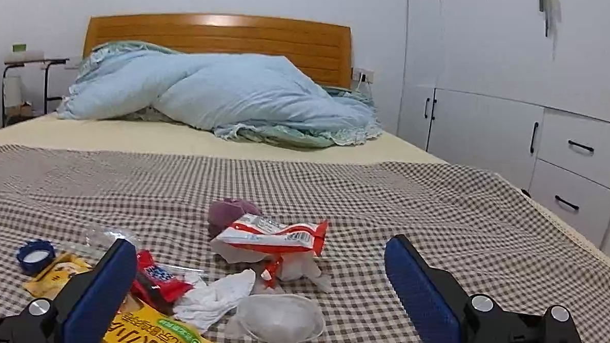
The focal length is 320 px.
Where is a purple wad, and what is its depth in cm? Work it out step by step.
Pixel: (230, 211)
Edges: (207, 222), (250, 201)
Span in the image = sqrt((250 - 207)**2 + (222 - 201)**2) = 48 px
Actual span ~ 6.6 cm
Distance from the camera = focal length * actual span / span in the image = 320 * 6.6 / 48 = 44.0 cm
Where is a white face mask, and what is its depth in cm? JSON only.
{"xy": [279, 320], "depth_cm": 25.2}
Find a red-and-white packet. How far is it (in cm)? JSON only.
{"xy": [274, 233], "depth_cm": 36.6}
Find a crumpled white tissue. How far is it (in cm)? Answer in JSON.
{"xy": [218, 297], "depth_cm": 29.7}
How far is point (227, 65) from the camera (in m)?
1.237
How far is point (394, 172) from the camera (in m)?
0.792
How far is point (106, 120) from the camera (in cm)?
133.8
